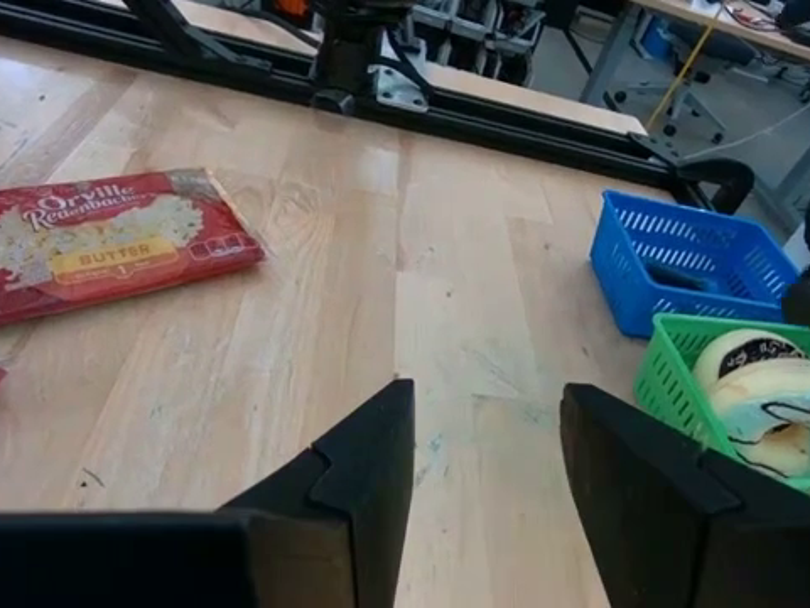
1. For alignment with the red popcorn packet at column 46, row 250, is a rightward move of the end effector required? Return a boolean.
false
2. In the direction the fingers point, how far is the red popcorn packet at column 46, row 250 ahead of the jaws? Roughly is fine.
18 centimeters
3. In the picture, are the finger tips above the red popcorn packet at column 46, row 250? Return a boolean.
false
